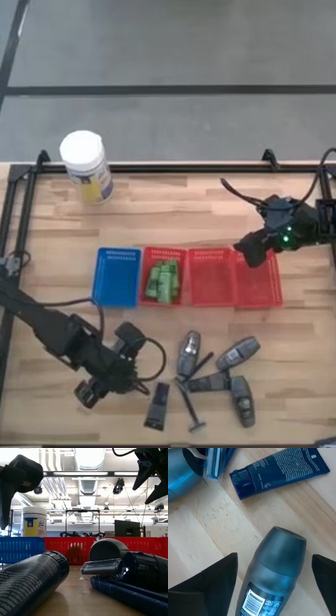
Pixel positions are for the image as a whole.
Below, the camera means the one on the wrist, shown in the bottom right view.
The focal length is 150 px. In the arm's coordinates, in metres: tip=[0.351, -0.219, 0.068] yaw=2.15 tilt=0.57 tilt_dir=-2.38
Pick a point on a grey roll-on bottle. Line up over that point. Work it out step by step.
Grey roll-on bottle: at (275, 567)
Going straight down, the gripper lands at: (276, 560)
Error right in the image ≈ 0.000 m
Error up in the image ≈ -0.006 m
Image right, in the arm's axes = (cos(yaw), sin(yaw)) = (cos(2.15), sin(2.15)) = (-0.547, 0.837)
Image up, in the arm's axes = (-sin(yaw), cos(yaw)) = (-0.837, -0.547)
Move = error right × image right + error up × image up = 0.000 × (-0.547, 0.837) + (-0.006) × (-0.837, -0.547) = (0.005, 0.003) m
Target = tip + move = (0.351, -0.219) + (0.005, 0.003) = (0.356, -0.216) m
Length of the move = √(0.005² + 0.003²) = 0.006 m
Lined up to begin with (within 0.02 m)? 0.006 < 0.02, so yes
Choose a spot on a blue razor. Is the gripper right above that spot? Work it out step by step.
Blue razor: at (216, 462)
Going straight down, the gripper lands at: (276, 560)
Error right in the image ≈ -0.062 m
Error up in the image ≈ 0.104 m
Image right, in the arm's axes = (cos(yaw), sin(yaw)) = (cos(2.15), sin(2.15)) = (-0.547, 0.837)
Image up, in the arm's axes = (-sin(yaw), cos(yaw)) = (-0.837, -0.547)
Move = error right × image right + error up × image up = -0.062 × (-0.547, 0.837) + 0.104 × (-0.837, -0.547) = (-0.053, -0.109) m
Target = tip + move = (0.351, -0.219) + (-0.053, -0.109) = (0.298, -0.328) m
Length of the move = √((-0.053)² + (-0.109)²) = 0.121 m
Lined up (within 0.02 m)? 0.121 ≥ 0.02, so no
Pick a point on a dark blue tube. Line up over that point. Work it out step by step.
Dark blue tube: at (279, 471)
Going straight down, the gripper lands at: (276, 560)
Error right in the image ≈ 0.005 m
Error up in the image ≈ 0.089 m
Image right, in the arm's axes = (cos(yaw), sin(yaw)) = (cos(2.15), sin(2.15)) = (-0.547, 0.837)
Image up, in the arm's axes = (-sin(yaw), cos(yaw)) = (-0.837, -0.547)
Move = error right × image right + error up × image up = 0.005 × (-0.547, 0.837) + 0.089 × (-0.837, -0.547) = (-0.077, -0.044) m
Target = tip + move = (0.351, -0.219) + (-0.077, -0.044) = (0.274, -0.263) m
Length of the move = √((-0.077)² + (-0.044)²) = 0.089 m
Lined up to begin with (within 0.02 m)? 0.089 ≥ 0.02, so no
